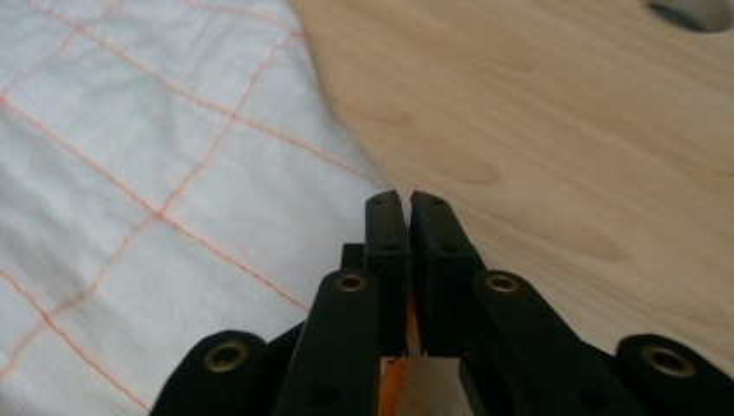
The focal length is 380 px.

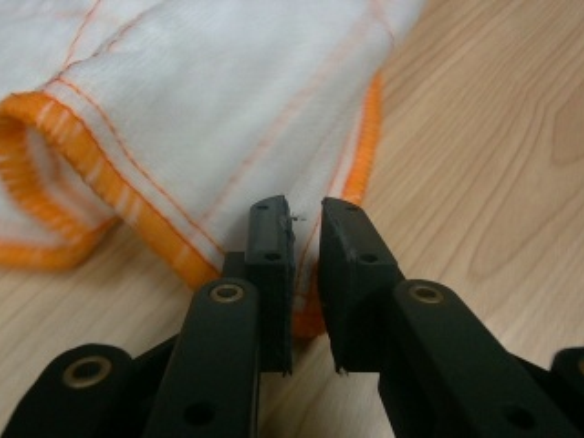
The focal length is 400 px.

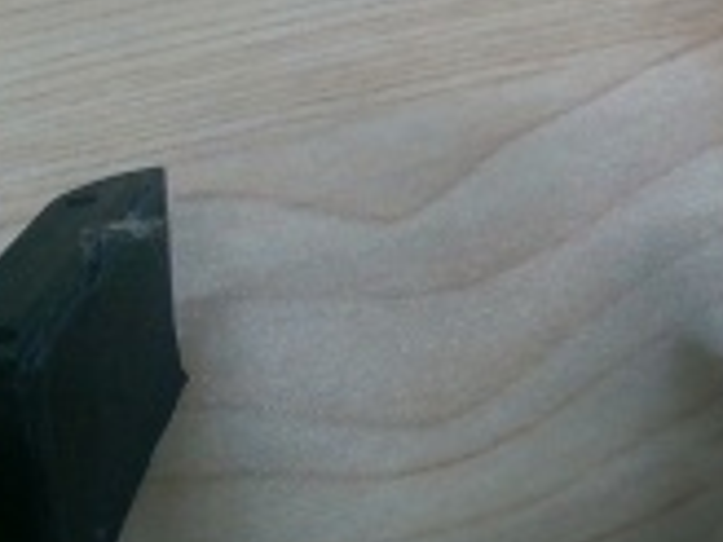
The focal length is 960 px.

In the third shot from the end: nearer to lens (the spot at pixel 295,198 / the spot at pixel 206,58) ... the spot at pixel 295,198
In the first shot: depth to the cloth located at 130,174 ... 141 mm
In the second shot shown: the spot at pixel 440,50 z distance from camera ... 164 mm
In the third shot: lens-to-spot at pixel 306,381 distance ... 107 mm
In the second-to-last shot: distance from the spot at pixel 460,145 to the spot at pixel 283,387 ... 101 mm
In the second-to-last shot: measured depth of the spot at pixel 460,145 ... 142 mm
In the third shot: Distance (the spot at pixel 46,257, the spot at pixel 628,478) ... 63 mm
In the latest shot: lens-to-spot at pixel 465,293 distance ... 111 mm
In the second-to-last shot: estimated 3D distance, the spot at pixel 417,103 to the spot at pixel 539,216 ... 56 mm
